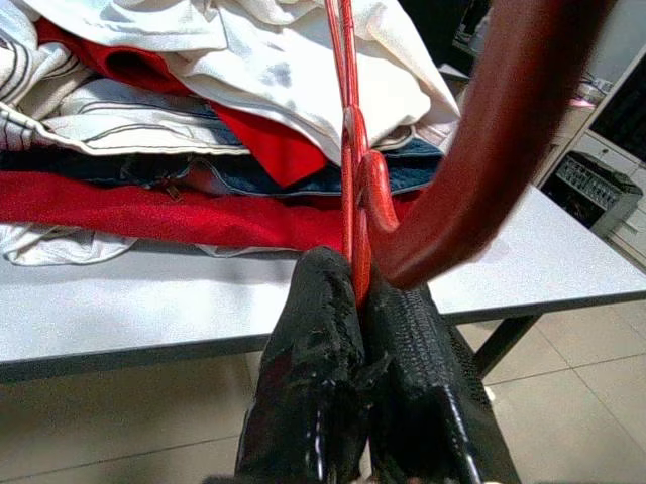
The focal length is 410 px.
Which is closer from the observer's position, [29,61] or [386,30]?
[29,61]

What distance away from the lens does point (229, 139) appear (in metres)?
0.298

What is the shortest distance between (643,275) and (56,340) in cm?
54.2

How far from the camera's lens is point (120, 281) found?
0.742 ft

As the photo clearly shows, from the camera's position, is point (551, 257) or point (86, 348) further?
point (551, 257)

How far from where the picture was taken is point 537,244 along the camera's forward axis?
1.397 ft

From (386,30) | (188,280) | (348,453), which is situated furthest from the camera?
(386,30)

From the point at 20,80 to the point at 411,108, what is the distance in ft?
0.793

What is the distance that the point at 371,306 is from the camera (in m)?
0.071

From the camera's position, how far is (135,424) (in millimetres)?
844

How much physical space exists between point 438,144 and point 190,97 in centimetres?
24.2

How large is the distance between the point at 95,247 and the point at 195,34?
5.37 inches

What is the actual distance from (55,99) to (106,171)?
6.4 cm

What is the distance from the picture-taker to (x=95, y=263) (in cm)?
23.1

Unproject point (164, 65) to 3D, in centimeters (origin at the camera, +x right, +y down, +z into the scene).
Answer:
(-9.4, -10.4, 24.5)

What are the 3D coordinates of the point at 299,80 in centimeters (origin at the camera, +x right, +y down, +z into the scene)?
(-1.4, -10.3, 26.7)

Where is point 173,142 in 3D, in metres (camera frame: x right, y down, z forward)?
(-0.087, -0.056, 0.240)

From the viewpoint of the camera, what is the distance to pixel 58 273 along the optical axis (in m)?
0.219

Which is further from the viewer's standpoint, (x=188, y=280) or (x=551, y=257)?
(x=551, y=257)

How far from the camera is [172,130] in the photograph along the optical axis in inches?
10.11

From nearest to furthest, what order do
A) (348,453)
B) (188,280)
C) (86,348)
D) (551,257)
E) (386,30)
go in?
(348,453), (86,348), (188,280), (386,30), (551,257)

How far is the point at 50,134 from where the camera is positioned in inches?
7.89

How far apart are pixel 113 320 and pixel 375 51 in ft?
0.890
